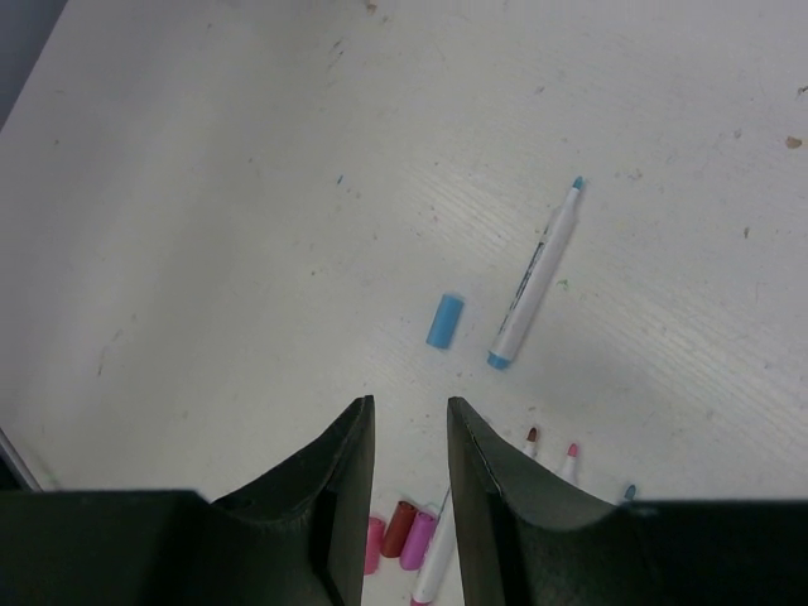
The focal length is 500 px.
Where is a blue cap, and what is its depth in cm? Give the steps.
Location: (450, 308)
Edges: (437, 346), (453, 296)
Apparent size = √((453 - 437)² + (346 - 296)²) = 52 px
Real size ≈ 3.0 cm
Depth = focal length · real size / apparent size = 500 · 3.0 / 52 = 28.8 cm
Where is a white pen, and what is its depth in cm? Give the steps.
Location: (553, 240)
Edges: (495, 368), (582, 179)
Apparent size = √((582 - 495)² + (368 - 179)²) = 208 px
Real size ≈ 11.2 cm
Depth = focal length · real size / apparent size = 500 · 11.2 / 208 = 26.9 cm
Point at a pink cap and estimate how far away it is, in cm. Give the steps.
Location: (422, 530)
Edges: (407, 569), (429, 513)
Apparent size = √((429 - 407)² + (569 - 513)²) = 60 px
Real size ≈ 3.3 cm
Depth = focal length · real size / apparent size = 500 · 3.3 / 60 = 27.5 cm
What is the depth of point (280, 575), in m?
0.06
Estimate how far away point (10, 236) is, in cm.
45.2
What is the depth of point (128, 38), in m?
0.41
